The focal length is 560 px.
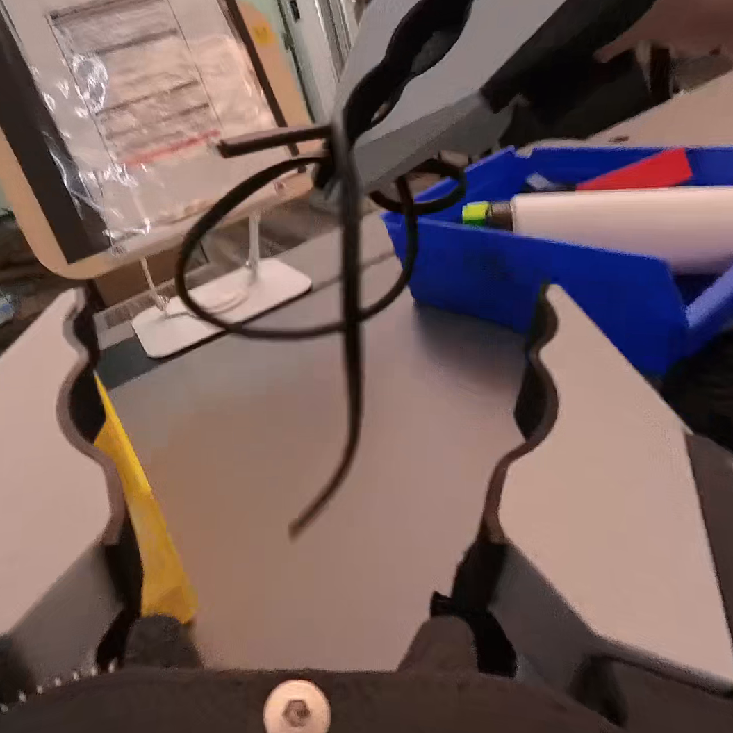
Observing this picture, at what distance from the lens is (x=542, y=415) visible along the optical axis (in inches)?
3.82

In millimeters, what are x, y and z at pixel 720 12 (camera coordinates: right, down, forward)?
(120, -123, 196)

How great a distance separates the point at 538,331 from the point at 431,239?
416 mm

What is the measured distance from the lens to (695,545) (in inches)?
2.95

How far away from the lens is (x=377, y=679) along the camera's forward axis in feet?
0.181

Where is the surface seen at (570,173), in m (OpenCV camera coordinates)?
(0.214, -0.212, 0.612)

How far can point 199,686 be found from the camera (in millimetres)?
53

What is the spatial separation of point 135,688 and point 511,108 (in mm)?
210

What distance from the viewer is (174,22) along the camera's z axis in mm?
567

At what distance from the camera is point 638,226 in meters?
0.469

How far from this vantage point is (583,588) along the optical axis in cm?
6.9

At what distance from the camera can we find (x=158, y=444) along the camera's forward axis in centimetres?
49.7

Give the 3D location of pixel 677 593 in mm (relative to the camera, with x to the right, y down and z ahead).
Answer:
(34, 25, 70)

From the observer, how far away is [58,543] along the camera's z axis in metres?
0.068
